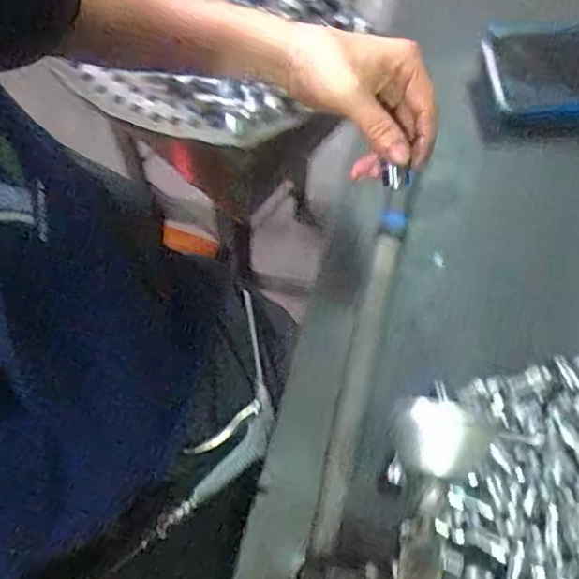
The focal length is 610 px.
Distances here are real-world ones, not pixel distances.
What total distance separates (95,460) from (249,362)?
168 millimetres

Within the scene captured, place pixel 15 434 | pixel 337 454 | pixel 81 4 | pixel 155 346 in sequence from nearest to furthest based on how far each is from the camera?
1. pixel 81 4
2. pixel 337 454
3. pixel 15 434
4. pixel 155 346

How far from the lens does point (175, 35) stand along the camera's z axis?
41.7 centimetres

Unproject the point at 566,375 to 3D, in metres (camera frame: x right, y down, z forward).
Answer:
(0.213, 0.066, 0.469)

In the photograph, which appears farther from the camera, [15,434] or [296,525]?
[15,434]

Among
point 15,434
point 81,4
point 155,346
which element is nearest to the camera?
point 81,4

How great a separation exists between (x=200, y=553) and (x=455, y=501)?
0.771ft

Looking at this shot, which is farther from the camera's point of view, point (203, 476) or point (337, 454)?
point (203, 476)

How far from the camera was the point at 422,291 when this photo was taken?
50.4 centimetres

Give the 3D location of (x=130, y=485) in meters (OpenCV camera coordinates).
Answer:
(-0.142, 0.175, 0.545)

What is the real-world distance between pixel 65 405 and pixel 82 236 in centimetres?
15.3

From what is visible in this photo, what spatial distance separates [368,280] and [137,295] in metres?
0.225

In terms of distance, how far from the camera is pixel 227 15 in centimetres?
40.2

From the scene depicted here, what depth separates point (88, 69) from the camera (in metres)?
0.611

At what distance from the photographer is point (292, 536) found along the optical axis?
43.9cm

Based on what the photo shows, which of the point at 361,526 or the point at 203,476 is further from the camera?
the point at 203,476

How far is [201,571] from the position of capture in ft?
1.747

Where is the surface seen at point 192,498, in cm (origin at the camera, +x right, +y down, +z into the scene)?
(-8.8, 19.0, 55.6)

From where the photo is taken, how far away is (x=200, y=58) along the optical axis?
43.1 centimetres

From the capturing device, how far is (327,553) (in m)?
0.430

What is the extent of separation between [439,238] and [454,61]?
18.1cm

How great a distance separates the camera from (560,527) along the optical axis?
17.21 inches

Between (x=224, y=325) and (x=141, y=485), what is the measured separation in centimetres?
16.6
